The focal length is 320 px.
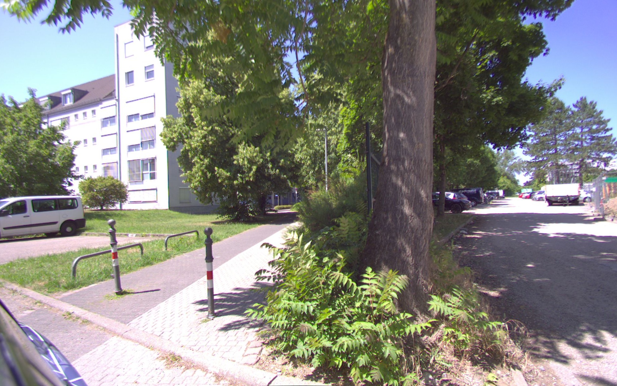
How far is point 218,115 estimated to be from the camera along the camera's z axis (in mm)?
3991

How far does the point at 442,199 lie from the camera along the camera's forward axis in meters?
15.9

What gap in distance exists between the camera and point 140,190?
33.0m

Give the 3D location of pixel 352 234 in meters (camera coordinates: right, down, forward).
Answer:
(0.74, 0.64, 4.86)

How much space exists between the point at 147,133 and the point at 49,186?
13325 millimetres

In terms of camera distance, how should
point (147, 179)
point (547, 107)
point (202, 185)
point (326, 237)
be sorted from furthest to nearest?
point (147, 179), point (202, 185), point (547, 107), point (326, 237)

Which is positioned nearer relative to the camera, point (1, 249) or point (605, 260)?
point (605, 260)

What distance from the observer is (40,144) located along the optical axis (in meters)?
20.1

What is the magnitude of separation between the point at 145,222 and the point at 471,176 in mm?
46888

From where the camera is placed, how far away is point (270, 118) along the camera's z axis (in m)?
4.39

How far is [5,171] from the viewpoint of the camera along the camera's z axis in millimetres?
18954

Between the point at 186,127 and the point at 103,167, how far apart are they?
2301 cm

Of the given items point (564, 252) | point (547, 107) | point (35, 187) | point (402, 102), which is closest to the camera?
point (402, 102)

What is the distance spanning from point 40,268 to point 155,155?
91.0 feet

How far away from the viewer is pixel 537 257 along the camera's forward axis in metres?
6.85

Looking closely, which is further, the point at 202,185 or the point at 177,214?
the point at 177,214

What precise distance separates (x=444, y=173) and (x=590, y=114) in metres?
53.1

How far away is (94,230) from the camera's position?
16.4 m

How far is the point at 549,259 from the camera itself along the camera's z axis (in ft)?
21.7

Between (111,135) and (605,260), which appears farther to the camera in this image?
(111,135)

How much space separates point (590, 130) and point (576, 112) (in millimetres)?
4230

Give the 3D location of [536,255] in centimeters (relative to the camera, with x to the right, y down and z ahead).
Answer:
(514, 136, 710)

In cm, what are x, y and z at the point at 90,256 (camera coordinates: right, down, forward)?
(-506, 148, 760)
